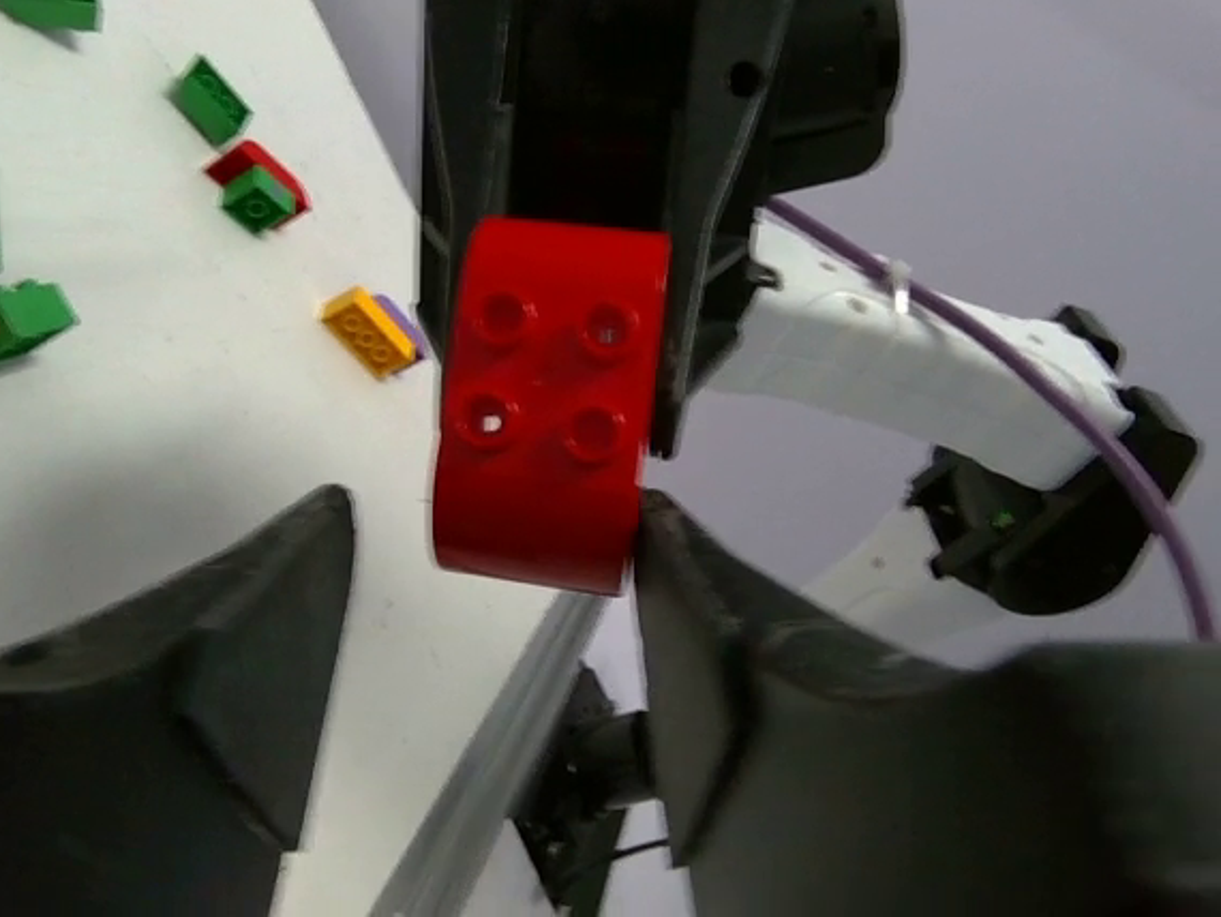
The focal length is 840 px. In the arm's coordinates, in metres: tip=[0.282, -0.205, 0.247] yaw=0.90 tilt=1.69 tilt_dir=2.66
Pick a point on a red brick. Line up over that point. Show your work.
Red brick: pixel (547, 403)
Spot straight below the gripper: (489, 505)
Offset right in the picture ≈ -0.016 m (measured in the arm's xy plane; from this camera angle, the point appears right of the landing spot)
Offset up in the picture ≈ -0.004 m
Picture right, in the arm's axes = (cos(yaw), sin(yaw)) = (cos(0.90), sin(0.90)) = (0.622, 0.783)
Picture up, in the arm's axes = (-sin(yaw), cos(yaw)) = (-0.783, 0.622)
Move = offset right × picture right + offset up × picture up = -0.016 × (0.622, 0.783) + (-0.004) × (-0.783, 0.622) = (-0.007, -0.015) m
Target = tip + move = (0.282, -0.205) + (-0.007, -0.015) = (0.275, -0.220) m
Length of the move = √((-0.007)² + (-0.015)²) = 0.017 m
Lined up before moving (within 0.02 m)? 0.017 < 0.02, so yes
